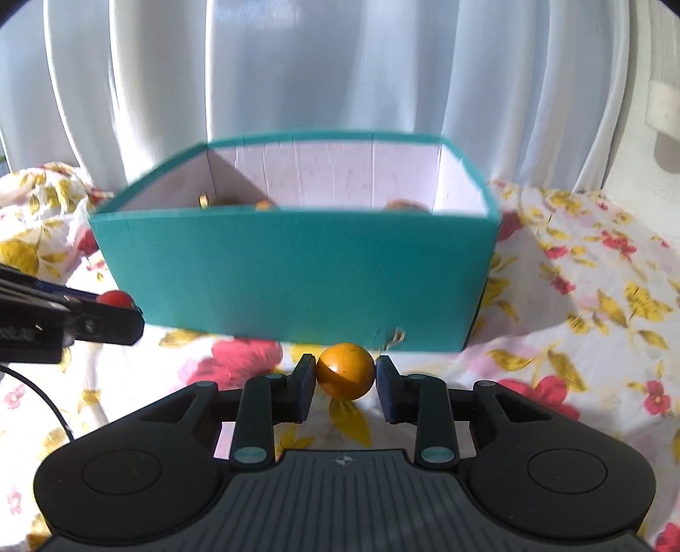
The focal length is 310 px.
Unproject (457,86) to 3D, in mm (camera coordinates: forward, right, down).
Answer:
(377, 166, -294)

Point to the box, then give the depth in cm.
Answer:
[298, 280], 18.7 cm

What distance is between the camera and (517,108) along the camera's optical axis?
387 mm

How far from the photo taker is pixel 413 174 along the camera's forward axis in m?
0.337

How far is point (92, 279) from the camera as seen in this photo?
301 mm

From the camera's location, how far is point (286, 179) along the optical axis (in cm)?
35.9

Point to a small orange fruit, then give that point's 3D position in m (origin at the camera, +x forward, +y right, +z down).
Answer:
(345,370), at (0.128, 0.001, 0.035)

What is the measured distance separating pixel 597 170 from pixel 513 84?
27.7 centimetres

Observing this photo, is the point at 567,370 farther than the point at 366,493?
Yes

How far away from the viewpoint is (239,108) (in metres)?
0.376

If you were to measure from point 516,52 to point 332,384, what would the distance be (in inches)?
20.03

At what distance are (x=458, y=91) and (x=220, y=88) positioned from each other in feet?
1.112

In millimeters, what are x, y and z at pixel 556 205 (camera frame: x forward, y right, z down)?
(422, 348, -132)

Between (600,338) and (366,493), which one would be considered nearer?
(366,493)

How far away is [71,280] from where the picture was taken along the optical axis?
1.001ft

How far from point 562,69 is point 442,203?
35.7cm

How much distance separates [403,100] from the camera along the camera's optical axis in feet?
1.295

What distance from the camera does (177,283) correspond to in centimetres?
20.4

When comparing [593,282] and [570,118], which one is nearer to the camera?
[593,282]
